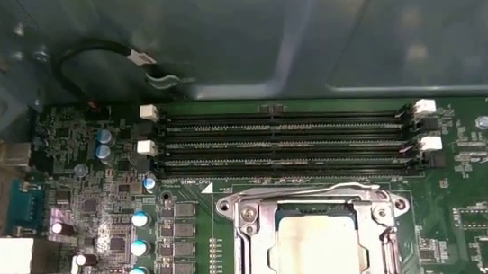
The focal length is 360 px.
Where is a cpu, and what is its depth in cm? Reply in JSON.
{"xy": [320, 258], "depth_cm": 17.8}
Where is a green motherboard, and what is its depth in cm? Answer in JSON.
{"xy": [194, 252], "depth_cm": 18.7}
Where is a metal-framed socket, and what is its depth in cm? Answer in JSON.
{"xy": [248, 225], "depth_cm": 18.7}
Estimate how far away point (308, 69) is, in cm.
18.2
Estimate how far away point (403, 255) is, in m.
0.184
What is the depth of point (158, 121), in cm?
19.6
